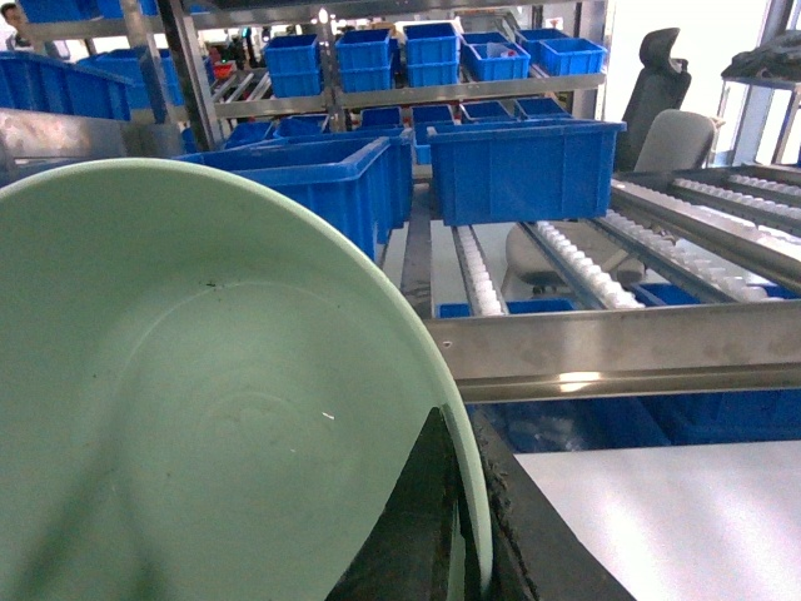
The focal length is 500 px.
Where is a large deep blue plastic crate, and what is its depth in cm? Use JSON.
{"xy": [523, 169], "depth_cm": 92.8}
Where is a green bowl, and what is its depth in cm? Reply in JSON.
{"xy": [223, 385], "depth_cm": 12.1}
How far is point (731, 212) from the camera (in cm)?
109.0
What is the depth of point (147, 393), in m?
0.123
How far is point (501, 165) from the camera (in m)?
0.922
